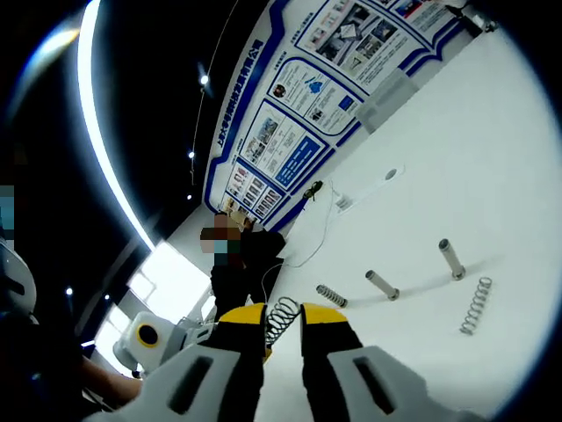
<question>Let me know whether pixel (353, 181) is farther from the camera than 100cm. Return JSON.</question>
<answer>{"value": false}</answer>
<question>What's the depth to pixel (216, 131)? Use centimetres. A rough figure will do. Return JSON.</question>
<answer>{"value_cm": 283}</answer>
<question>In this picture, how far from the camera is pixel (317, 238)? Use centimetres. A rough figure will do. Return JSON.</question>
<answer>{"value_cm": 59}</answer>
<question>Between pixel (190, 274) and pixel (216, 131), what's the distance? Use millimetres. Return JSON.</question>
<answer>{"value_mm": 3411}</answer>
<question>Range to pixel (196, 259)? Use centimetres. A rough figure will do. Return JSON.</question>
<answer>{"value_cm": 432}</answer>
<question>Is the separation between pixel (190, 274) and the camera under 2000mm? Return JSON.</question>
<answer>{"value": false}</answer>
